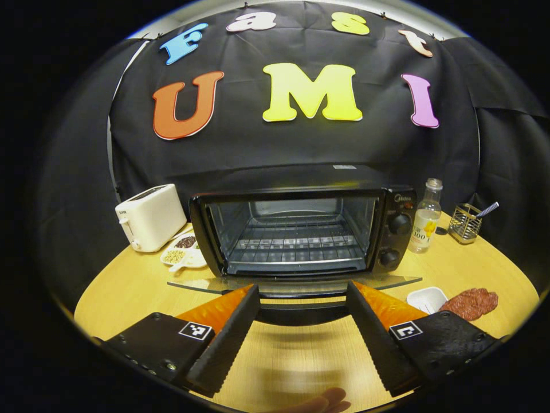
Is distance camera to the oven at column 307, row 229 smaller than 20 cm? no
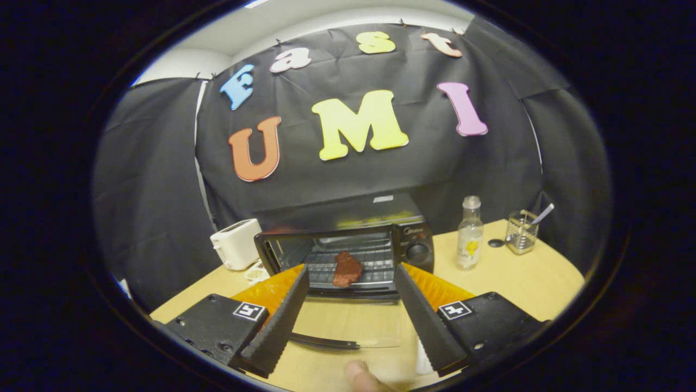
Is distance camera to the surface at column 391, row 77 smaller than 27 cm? no
